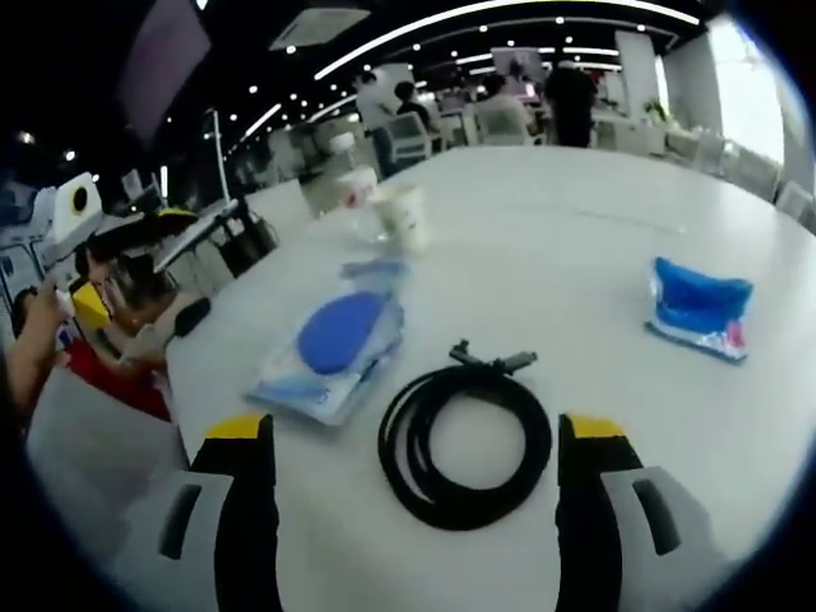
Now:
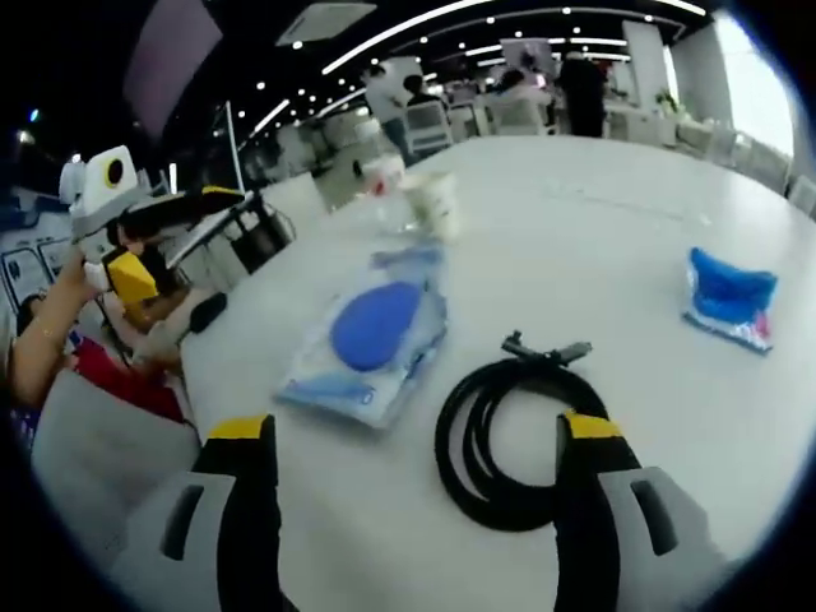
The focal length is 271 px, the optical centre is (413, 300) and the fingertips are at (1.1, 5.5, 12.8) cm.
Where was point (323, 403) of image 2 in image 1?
[285, 403]
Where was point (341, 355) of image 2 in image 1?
[305, 359]
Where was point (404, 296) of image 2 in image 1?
[368, 305]
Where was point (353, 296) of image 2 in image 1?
[321, 304]
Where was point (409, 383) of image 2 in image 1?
[362, 386]
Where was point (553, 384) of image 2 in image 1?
[497, 392]
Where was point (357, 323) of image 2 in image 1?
[323, 330]
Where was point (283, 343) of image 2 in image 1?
[256, 348]
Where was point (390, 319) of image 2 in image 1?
[353, 326]
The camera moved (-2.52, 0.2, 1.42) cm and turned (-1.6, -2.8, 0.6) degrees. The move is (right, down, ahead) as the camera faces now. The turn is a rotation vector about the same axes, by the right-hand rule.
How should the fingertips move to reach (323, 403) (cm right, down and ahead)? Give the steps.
Match in image 1: (285, 403)
Lens distortion: too large to triangulate
Depth ≈ 16.3 cm
Right of the camera ≈ -6.0 cm
Down from the camera ≈ 6.8 cm
From the fingertips = (right, down, depth) - fingertips = (-6.0, 6.8, 16.3) - (1.1, 5.5, 12.8) = (-7.1, 1.3, 3.5) cm
Is that point where the fingertips would close? no
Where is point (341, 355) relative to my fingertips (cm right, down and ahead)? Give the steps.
Match in image 1: (305, 359)
Lens distortion: too large to triangulate
Depth ≈ 21.8 cm
Right of the camera ≈ -6.1 cm
Down from the camera ≈ 4.6 cm
From the fingertips = (right, down, depth) - fingertips = (-6.1, 4.6, 21.8) - (1.1, 5.5, 12.8) = (-7.2, -0.9, 9.0) cm
Is that point where the fingertips would close? no
